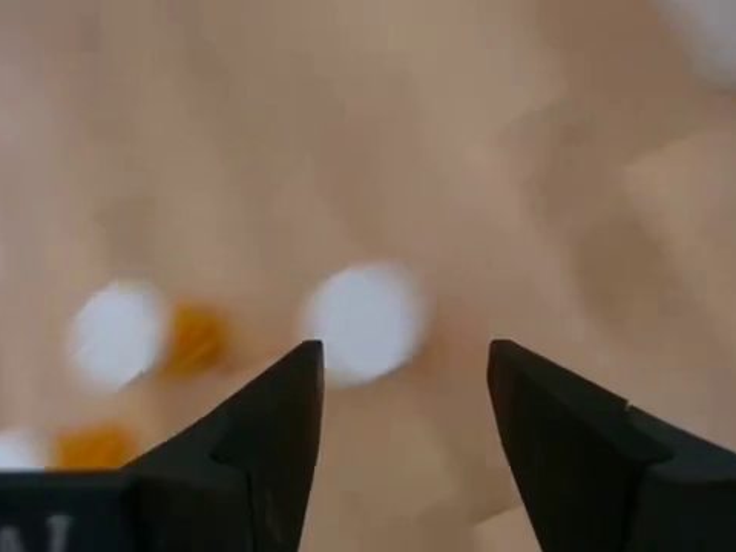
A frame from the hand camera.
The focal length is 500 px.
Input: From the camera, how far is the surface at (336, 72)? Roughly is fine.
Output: approximately 287 millimeters
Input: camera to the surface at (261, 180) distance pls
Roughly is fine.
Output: approximately 287 millimeters
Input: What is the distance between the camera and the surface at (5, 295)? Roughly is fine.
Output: approximately 318 millimeters
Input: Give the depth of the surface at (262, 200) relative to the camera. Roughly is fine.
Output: approximately 285 millimeters
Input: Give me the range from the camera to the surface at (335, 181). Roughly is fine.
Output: approximately 277 millimeters
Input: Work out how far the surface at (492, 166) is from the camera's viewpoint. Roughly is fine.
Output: approximately 258 millimeters
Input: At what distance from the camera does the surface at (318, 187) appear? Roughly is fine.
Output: approximately 279 millimeters
